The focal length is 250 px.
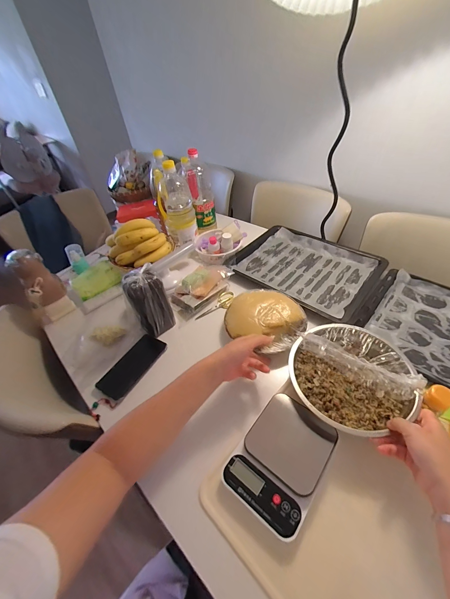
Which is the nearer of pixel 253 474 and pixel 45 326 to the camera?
pixel 253 474

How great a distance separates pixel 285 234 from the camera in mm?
883

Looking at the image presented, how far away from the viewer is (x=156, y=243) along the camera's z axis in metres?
0.734

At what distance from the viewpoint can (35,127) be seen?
168.7 cm

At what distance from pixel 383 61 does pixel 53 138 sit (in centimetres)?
213.9

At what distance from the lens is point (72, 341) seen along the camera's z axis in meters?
0.675

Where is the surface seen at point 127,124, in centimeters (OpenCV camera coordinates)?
(-54.3, -97.4, 140.8)

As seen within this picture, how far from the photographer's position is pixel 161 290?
0.570 metres

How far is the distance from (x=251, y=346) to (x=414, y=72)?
0.857m

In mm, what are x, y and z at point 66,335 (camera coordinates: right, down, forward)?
(-430, 97, 686)

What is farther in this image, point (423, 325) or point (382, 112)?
point (382, 112)

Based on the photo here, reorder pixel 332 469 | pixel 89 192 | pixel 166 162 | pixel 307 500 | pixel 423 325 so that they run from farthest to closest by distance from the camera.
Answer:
1. pixel 89 192
2. pixel 166 162
3. pixel 423 325
4. pixel 332 469
5. pixel 307 500

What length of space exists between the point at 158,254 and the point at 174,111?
1334mm

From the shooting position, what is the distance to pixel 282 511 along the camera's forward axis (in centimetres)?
36.5

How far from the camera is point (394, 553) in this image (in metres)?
0.337

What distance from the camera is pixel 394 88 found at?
28.07 inches

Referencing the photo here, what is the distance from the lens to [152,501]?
398 millimetres

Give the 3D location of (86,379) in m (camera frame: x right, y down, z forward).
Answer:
(-0.316, 0.184, 0.579)

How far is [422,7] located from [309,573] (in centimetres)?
113.9

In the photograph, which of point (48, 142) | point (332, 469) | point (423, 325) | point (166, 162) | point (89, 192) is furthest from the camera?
point (48, 142)

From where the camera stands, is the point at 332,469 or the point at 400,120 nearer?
the point at 332,469

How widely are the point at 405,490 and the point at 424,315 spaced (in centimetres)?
39.3

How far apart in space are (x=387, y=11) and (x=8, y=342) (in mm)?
1247
